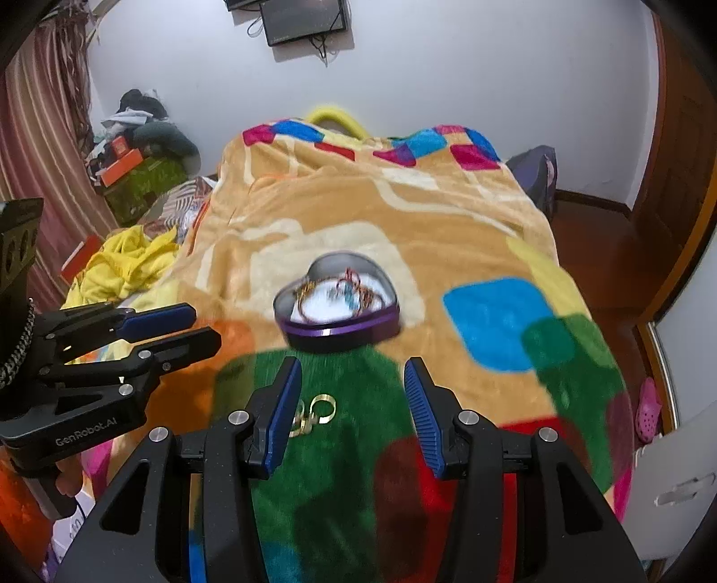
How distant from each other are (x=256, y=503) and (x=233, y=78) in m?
1.742

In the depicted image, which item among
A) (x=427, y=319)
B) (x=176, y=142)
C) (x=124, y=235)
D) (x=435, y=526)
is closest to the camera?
(x=435, y=526)

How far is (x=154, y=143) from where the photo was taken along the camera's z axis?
1164 mm

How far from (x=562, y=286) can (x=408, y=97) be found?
4.349 feet

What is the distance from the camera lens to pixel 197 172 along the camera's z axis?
156.8cm

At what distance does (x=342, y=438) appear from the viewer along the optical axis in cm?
16.6

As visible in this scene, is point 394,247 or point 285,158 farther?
point 285,158

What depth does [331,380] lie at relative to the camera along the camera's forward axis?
0.652ft

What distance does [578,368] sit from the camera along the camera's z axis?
0.166 meters

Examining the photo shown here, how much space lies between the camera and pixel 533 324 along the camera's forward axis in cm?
20.1

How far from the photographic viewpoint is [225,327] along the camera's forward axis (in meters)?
0.251

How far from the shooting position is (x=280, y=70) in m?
1.049

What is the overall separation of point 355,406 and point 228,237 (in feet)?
0.933

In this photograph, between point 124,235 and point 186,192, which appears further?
point 186,192

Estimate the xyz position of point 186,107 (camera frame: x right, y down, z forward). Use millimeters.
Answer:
(-1013, -1174, 1194)

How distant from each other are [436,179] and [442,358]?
508 millimetres

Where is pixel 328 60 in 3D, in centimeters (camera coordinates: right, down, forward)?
(-10.2, -117.3, 100.1)

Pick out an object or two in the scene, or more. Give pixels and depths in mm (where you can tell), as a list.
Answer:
- red-and-gold bracelet (300, 306)
- purple heart-shaped tin (340, 332): 201 mm
